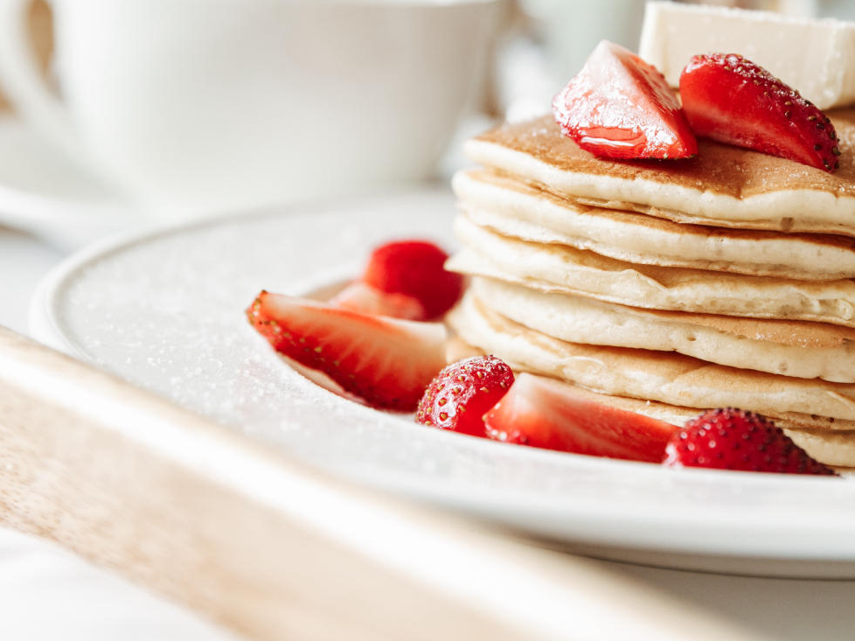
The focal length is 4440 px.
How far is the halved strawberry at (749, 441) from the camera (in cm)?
65.8
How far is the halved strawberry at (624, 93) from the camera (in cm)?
69.8
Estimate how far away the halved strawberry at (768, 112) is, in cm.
69.9
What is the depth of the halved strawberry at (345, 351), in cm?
71.0
